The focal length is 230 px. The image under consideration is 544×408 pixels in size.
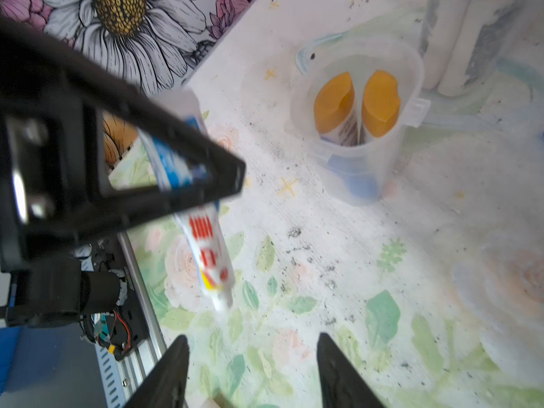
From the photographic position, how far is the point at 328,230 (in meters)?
0.277

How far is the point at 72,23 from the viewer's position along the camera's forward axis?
13.99 inches

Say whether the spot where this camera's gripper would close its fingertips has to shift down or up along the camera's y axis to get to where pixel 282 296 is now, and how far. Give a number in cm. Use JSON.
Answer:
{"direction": "down", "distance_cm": 5.2}

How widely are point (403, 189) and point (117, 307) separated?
43.2 cm

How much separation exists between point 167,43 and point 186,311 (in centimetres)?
47.1

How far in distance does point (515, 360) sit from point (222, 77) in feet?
1.591

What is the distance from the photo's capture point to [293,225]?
0.293m

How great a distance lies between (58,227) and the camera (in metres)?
0.073

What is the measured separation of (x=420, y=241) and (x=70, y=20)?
580 mm

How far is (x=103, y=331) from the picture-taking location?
0.340 metres

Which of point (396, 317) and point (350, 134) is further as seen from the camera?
point (396, 317)

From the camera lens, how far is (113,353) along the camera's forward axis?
1.055 feet

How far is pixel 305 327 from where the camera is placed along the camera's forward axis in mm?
259

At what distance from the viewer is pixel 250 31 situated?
16.12 inches

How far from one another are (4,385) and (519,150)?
90.7cm

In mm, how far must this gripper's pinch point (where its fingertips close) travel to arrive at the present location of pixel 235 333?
221

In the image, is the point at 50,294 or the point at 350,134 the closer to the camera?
the point at 350,134

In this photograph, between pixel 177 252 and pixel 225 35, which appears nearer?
pixel 177 252

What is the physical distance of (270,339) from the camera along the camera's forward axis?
0.881 ft

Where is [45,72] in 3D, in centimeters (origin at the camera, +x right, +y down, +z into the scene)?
(-6.7, -3.6, 6.2)

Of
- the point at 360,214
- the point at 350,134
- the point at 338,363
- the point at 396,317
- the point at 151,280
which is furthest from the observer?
the point at 151,280

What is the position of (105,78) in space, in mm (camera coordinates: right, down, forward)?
(-54, -38, 70)

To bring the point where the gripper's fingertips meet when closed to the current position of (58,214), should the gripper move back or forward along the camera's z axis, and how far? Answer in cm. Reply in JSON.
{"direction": "back", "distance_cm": 1.9}

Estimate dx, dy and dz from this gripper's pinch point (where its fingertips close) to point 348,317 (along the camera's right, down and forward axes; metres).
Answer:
(0.089, 0.059, 0.155)

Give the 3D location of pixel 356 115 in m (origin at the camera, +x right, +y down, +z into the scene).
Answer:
(0.069, -0.068, 0.199)

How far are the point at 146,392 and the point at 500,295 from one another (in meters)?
0.280

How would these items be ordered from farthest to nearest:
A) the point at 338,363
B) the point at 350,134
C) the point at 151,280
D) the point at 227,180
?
the point at 151,280 > the point at 350,134 > the point at 227,180 > the point at 338,363
